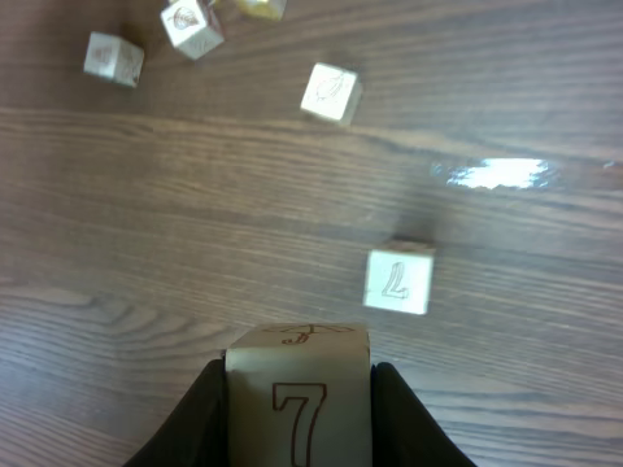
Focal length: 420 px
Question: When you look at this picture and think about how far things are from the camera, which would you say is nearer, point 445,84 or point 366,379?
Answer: Point 366,379.

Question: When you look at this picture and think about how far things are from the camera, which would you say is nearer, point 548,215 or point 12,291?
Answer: Point 548,215.

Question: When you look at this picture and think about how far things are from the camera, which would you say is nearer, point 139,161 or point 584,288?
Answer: Point 584,288.

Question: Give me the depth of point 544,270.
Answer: Maybe 27.0 centimetres.

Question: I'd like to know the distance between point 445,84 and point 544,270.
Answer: Straight line: 13.9 centimetres.

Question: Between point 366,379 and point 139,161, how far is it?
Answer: 32.9 centimetres or so.

